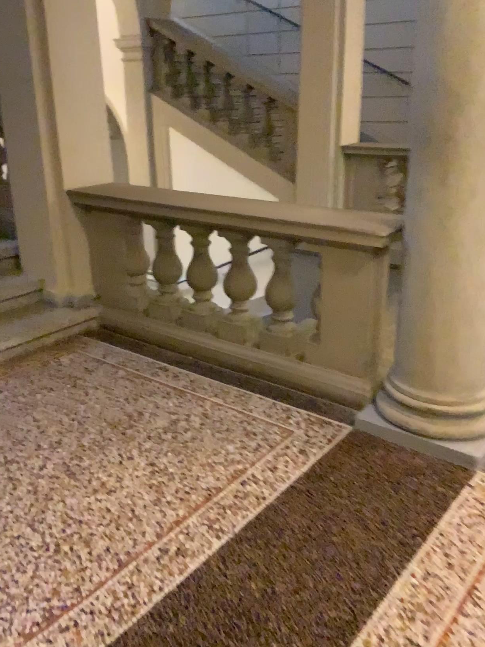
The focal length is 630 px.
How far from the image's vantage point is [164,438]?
2731 millimetres

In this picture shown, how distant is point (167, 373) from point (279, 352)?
61 cm

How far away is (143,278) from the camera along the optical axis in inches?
145

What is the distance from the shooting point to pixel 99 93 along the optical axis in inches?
142

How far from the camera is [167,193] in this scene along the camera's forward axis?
340cm

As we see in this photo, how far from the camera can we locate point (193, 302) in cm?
352

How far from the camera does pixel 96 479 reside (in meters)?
2.45

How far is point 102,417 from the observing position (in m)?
2.91

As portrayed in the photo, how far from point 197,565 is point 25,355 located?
1931mm

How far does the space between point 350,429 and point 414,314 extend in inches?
23.8

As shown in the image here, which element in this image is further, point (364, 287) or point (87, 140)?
point (87, 140)

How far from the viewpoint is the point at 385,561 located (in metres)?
2.01

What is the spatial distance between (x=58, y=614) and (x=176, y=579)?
0.35 metres

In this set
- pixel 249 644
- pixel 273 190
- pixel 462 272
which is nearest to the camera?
pixel 249 644

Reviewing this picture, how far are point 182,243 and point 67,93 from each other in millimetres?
1101

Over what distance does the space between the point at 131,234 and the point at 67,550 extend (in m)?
2.01

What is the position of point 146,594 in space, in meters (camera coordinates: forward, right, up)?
(1.91, -0.29, -0.81)

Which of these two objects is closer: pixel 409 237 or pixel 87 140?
pixel 409 237

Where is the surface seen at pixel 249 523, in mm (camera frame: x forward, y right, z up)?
(2201, 26, -694)

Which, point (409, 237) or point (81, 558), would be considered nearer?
point (81, 558)

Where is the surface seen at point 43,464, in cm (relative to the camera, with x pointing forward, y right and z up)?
(255, -80, -57)

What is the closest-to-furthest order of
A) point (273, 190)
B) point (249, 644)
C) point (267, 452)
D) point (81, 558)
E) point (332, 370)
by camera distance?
point (249, 644) → point (81, 558) → point (267, 452) → point (332, 370) → point (273, 190)

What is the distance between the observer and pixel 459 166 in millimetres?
2236
